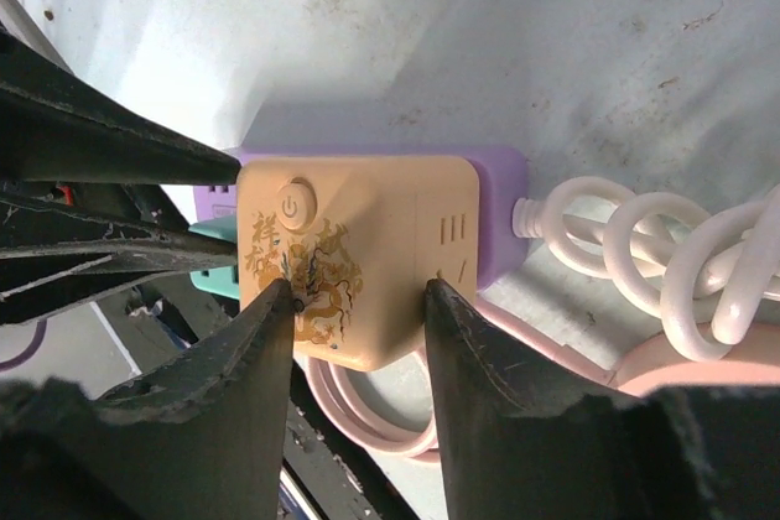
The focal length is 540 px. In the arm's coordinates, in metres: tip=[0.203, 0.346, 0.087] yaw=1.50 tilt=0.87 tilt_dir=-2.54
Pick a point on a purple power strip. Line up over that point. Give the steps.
Purple power strip: at (498, 162)
Where the gripper would land: (359, 290)
Offset right in the image ≈ 0.012 m
Offset up in the image ≈ 0.029 m
Image right, in the arm's axes = (cos(yaw), sin(yaw)) = (cos(1.50), sin(1.50)) = (0.071, 0.997)
Image up, in the arm's axes = (-sin(yaw), cos(yaw)) = (-0.997, 0.071)
Move = offset right × image right + offset up × image up = 0.012 × (0.071, 0.997) + 0.029 × (-0.997, 0.071) = (-0.028, 0.014) m
Target = tip + move = (0.203, 0.346) + (-0.028, 0.014) = (0.175, 0.360) m
Length of the move = √((-0.028)² + 0.014²) = 0.031 m
Lined up before moving (within 0.02 m)? 0.031 ≥ 0.02, so no
